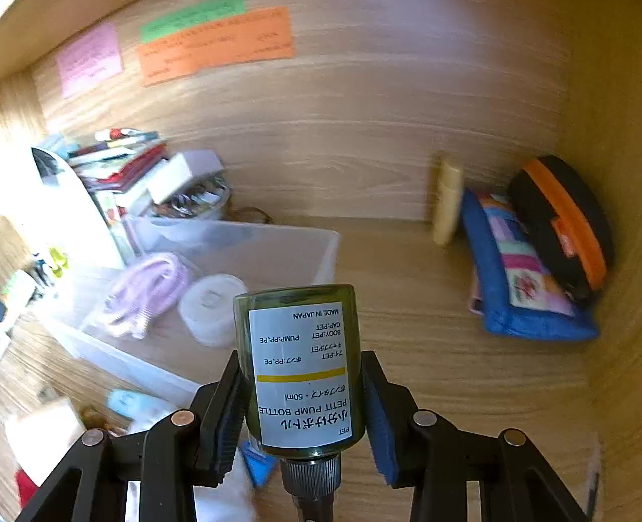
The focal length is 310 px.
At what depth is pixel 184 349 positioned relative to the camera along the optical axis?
257 millimetres

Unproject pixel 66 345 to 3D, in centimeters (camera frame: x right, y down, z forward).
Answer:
(-26.1, 8.3, 23.0)

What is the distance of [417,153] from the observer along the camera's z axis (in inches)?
13.13

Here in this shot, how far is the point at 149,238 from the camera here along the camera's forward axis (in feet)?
1.056

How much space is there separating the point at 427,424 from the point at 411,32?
13.20 inches

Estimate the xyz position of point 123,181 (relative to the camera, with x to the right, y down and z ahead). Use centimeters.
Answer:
(-22.8, -9.7, 30.0)

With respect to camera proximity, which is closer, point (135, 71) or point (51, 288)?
point (135, 71)

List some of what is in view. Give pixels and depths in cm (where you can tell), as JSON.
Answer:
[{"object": "bin", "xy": [256, 246], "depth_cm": 28.5}, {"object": "dark green pump bottle", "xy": [301, 366], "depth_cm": 8.5}, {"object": "blue patchwork pouch", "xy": [521, 281], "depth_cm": 21.4}, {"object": "black-orange case", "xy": [567, 226]}]

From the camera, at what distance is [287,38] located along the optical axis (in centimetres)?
27.1

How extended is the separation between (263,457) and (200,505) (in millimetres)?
65

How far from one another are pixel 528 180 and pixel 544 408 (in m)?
0.211

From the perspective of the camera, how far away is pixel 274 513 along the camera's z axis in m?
0.150

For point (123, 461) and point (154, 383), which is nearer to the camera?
point (123, 461)

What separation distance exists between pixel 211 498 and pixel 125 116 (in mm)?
466

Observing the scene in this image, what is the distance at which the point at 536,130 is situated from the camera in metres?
0.270

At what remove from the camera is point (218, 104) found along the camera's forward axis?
0.331 metres

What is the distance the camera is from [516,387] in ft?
0.675

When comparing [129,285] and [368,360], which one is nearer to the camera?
[368,360]
